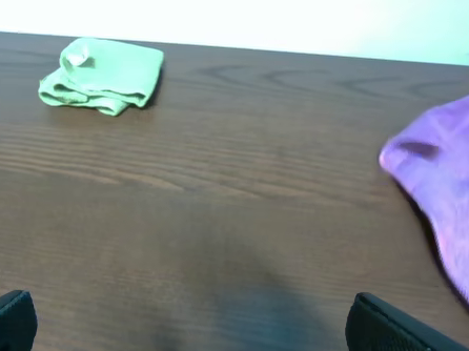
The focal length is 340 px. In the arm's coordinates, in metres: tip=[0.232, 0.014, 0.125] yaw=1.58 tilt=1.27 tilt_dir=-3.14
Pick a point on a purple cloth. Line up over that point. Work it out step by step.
Purple cloth: at (451, 158)
Going straight down, the gripper lands: below the image
Gap right in the image ≈ 0.265 m
Gap up in the image ≈ 0.224 m
Image right, in the arm's axes = (cos(yaw), sin(yaw)) = (cos(1.58), sin(1.58)) = (-0.009, 1.000)
Image up, in the arm's axes = (-sin(yaw), cos(yaw)) = (-1.000, -0.009)
Move = gap right × image right + gap up × image up = 0.265 × (-0.009, 1.000) + 0.224 × (-1.000, -0.009) = (-0.226, 0.263) m
New position = tip + move = (0.232, 0.014) + (-0.226, 0.263) = (0.006, 0.277) m
Distance to move = √((-0.226)² + 0.263²) = 0.347 m
Lined up to begin with (within 0.02 m)? 0.347 ≥ 0.02, so no
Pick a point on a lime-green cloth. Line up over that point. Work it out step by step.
Lime-green cloth: at (105, 77)
Going straight down, the gripper lands: below the image
Gap right in the image ≈ -0.103 m
Gap up in the image ≈ 0.358 m
Image right, in the arm's axes = (cos(yaw), sin(yaw)) = (cos(1.58), sin(1.58)) = (-0.009, 1.000)
Image up, in the arm's axes = (-sin(yaw), cos(yaw)) = (-1.000, -0.009)
Move = gap right × image right + gap up × image up = -0.103 × (-0.009, 1.000) + 0.358 × (-1.000, -0.009) = (-0.357, -0.106) m
New position = tip + move = (0.232, 0.014) + (-0.357, -0.106) = (-0.125, -0.092) m
Distance to move = √((-0.357)² + (-0.106)²) = 0.372 m
Lined up to begin with (within 0.02 m)? 0.372 ≥ 0.02, so no
